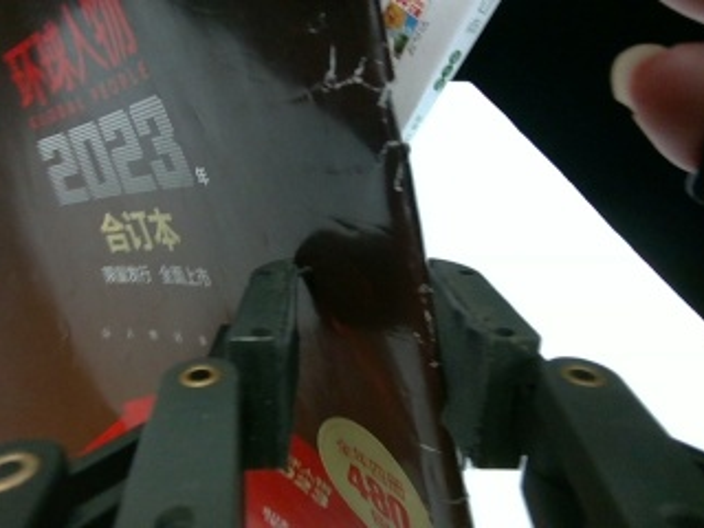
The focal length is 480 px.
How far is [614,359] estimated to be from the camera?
1.166 ft

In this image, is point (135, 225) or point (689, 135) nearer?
point (689, 135)

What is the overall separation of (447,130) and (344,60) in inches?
16.75

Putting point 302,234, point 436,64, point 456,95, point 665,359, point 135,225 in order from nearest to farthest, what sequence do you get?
point 302,234
point 135,225
point 436,64
point 665,359
point 456,95

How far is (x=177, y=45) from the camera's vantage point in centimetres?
12.6

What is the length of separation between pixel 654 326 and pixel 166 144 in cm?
39.7

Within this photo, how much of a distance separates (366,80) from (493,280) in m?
0.299

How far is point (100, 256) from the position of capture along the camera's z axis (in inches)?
6.69

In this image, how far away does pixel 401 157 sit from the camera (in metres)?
0.100

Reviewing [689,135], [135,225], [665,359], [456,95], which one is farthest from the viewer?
[456,95]

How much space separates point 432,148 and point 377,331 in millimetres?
394

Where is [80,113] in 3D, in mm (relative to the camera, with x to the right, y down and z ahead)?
(-91, -50, 153)

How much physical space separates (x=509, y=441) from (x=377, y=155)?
0.061 metres

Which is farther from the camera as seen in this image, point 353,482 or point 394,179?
point 353,482

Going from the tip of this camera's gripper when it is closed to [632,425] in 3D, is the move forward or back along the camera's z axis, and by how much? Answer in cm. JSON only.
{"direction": "back", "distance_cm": 5.3}

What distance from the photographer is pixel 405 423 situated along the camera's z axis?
107 millimetres

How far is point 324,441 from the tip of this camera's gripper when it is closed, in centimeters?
4.7

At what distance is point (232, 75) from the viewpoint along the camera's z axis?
0.120 m

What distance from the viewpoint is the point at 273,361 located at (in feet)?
0.235

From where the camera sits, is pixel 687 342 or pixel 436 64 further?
pixel 687 342

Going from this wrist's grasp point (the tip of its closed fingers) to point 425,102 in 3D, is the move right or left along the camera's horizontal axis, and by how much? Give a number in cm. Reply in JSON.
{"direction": "right", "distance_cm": 3.5}

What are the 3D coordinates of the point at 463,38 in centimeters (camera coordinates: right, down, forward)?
(5.2, -10.7, 22.9)

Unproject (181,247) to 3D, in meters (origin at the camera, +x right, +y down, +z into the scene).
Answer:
(-0.054, -0.005, 0.148)

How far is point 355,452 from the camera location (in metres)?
0.127

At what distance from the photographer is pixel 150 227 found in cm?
15.3

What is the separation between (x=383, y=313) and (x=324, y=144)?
4.2 centimetres

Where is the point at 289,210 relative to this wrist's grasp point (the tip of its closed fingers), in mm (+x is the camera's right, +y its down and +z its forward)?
(-19, -21, 9)
